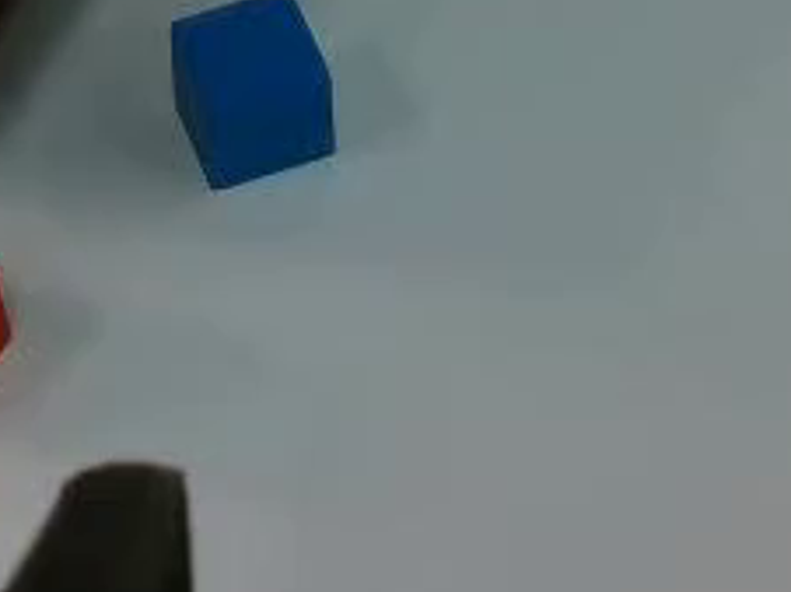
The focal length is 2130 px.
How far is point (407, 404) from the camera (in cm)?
44.2
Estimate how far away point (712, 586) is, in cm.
41.4
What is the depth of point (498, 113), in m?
0.49
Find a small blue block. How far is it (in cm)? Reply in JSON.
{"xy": [250, 61], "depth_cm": 46.6}
